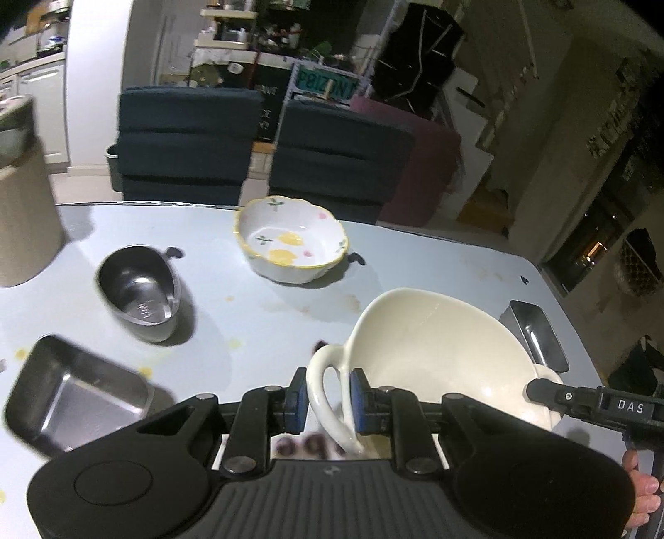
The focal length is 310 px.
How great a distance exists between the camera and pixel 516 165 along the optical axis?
2082 mm

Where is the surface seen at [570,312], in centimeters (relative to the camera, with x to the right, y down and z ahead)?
(187.5, 10.4, 189.9)

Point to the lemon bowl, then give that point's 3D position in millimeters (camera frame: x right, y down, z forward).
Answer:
(291, 241), at (-55, -79, 413)

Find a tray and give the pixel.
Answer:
(79, 398)

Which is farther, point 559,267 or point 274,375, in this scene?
point 559,267

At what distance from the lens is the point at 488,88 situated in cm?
149.3

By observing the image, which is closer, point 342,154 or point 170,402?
point 170,402

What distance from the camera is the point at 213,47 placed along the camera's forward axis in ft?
3.88

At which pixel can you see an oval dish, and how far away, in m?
(139, 292), 0.291 m

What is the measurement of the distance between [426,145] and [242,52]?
3.960 ft

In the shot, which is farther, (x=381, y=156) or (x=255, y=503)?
(x=381, y=156)

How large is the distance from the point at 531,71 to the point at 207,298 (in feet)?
8.18

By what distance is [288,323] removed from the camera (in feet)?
1.09

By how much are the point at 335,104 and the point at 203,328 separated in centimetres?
170.5

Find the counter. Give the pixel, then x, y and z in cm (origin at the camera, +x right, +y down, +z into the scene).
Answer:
(415,265), at (13.3, -5.3, 47.5)

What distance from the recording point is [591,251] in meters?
1.81

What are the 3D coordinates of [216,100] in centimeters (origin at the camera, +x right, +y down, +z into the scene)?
(-26.7, -46.4, 57.6)

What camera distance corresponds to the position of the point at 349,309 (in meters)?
0.37

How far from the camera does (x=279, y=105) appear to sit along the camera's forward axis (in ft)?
4.93

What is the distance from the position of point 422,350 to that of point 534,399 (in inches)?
3.77

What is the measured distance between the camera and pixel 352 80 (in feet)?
4.71
